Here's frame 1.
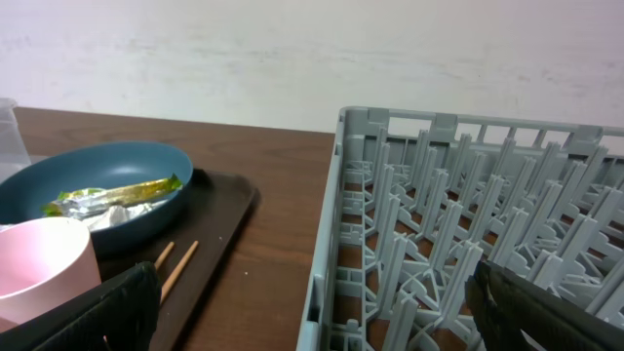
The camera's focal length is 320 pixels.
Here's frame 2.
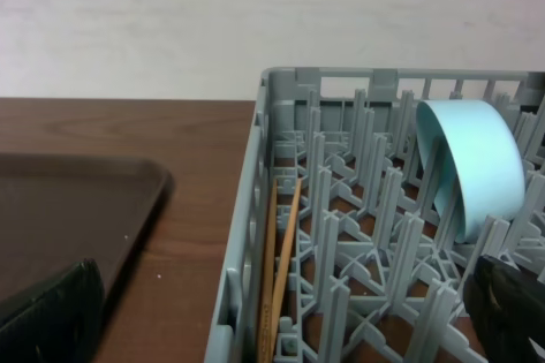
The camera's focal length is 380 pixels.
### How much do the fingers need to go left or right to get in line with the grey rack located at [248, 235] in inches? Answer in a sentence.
Compared with the fingertips, the grey rack located at [248, 235] sits off to the side by 0.7 inches to the left.

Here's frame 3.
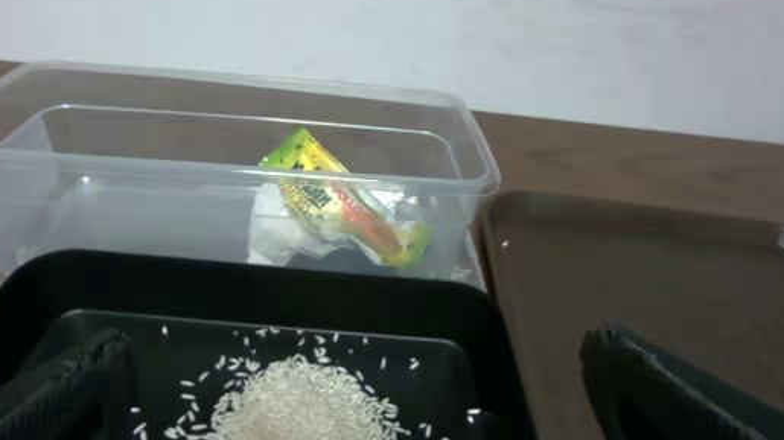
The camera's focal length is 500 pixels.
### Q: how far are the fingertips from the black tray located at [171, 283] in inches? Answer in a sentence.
The black tray located at [171, 283] is located 8.9 inches from the end effector's fingertips.

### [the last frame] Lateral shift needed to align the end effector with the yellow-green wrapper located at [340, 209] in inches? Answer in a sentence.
Measured left/right from the fingertips, the yellow-green wrapper located at [340, 209] sits 0.4 inches to the left.

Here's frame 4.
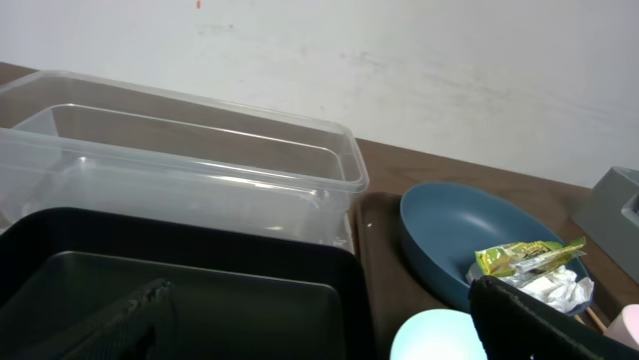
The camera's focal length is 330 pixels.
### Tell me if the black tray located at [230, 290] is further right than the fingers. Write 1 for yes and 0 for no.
0

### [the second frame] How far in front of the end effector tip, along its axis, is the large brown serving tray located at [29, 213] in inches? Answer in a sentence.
The forward offset of the large brown serving tray located at [29, 213] from the gripper's fingertips along the gripper's pointing direction is 9.2 inches.

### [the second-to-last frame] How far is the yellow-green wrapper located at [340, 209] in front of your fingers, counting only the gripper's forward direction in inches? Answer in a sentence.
The axial distance from the jaws to the yellow-green wrapper located at [340, 209] is 6.9 inches.

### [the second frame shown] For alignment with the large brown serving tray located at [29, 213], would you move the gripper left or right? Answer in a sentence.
Relative to the gripper, the large brown serving tray located at [29, 213] is on the left.

